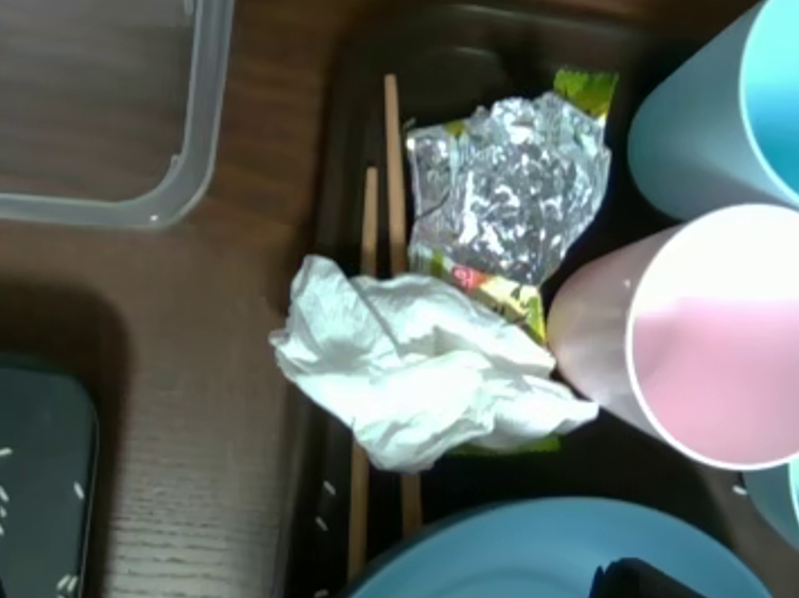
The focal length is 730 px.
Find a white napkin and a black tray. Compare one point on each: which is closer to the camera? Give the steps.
White napkin: at (424, 372), depth ≈ 25.4 cm
Black tray: at (473, 48), depth ≈ 28.4 cm
Depths: 25.4 < 28.4
Closer: white napkin
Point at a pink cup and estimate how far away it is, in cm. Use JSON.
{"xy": [714, 322], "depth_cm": 25.7}
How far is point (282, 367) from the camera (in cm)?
25.9
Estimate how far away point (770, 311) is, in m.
0.234
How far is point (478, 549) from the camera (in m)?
0.265
